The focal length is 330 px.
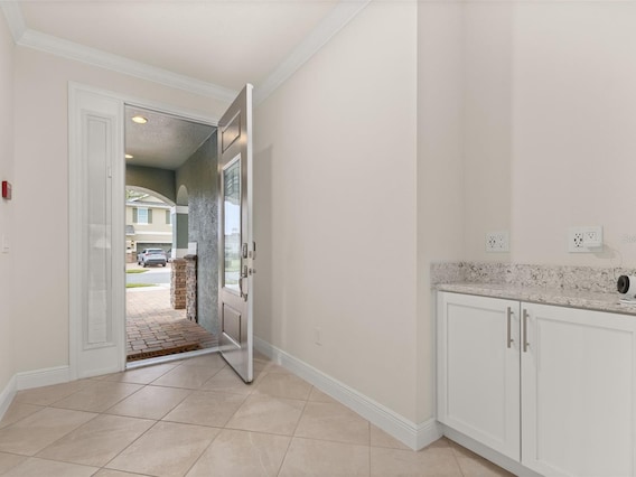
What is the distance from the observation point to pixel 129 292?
8243mm

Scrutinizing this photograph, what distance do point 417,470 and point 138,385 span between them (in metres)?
2.12

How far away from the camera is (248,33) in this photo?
253 cm

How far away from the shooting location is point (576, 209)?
165 cm

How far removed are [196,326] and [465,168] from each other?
173 inches

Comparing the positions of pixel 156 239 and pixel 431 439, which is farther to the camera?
pixel 156 239

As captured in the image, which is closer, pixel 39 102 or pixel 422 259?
pixel 422 259

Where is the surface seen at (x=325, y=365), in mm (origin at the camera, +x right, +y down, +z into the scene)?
(50, 958, 2469)

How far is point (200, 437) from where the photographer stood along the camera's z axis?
1.84m

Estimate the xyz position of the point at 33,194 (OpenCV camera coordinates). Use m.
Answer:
(-2.23, -0.35, 2.46)

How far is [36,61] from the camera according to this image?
8.17 ft

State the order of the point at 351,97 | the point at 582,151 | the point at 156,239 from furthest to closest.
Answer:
the point at 156,239, the point at 351,97, the point at 582,151

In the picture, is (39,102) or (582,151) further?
(39,102)

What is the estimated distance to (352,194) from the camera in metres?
2.25

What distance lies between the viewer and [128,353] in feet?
11.4

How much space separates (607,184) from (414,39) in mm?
1180

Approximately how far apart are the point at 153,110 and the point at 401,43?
2.38 meters

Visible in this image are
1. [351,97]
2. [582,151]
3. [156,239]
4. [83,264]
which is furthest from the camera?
[156,239]

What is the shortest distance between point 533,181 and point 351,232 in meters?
1.06

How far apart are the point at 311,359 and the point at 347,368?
0.45 metres

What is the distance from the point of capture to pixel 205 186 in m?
5.16

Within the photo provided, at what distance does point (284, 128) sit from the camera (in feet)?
9.88

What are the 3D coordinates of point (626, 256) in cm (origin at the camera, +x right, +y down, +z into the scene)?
(135, 8, 150)
